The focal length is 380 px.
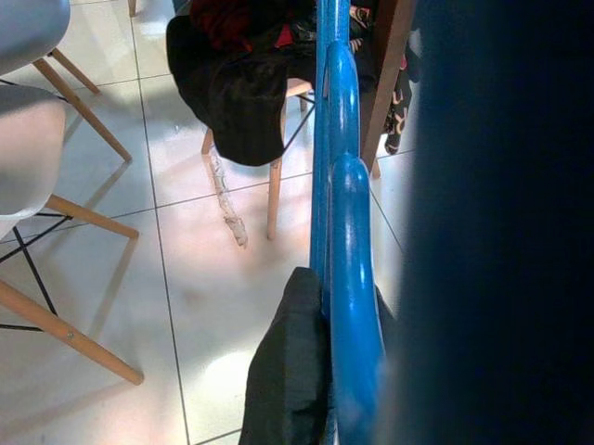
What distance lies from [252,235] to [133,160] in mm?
459

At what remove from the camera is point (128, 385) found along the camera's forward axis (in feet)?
2.542

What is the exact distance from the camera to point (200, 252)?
94.8cm

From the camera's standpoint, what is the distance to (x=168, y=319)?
0.861 metres

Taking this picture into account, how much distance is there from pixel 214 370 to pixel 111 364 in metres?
0.203

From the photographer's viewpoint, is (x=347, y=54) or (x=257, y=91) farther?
(x=257, y=91)

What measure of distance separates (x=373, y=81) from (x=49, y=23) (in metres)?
0.702

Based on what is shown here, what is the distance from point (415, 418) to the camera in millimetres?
65

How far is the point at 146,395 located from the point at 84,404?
0.118 metres

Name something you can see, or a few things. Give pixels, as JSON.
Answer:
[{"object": "hanger", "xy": [339, 213]}]

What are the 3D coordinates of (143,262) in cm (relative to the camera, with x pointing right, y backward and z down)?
(-38.2, -93.8, 9.8)

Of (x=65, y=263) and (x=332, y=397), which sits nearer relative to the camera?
(x=332, y=397)

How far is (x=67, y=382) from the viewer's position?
0.772m

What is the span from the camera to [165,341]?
83.3cm

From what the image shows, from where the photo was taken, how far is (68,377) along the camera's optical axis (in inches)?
30.57

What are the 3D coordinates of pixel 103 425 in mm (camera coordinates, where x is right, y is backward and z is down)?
(-376, -733, 395)

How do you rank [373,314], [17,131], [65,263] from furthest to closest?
[65,263] → [17,131] → [373,314]

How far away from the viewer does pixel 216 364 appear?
31.56 inches
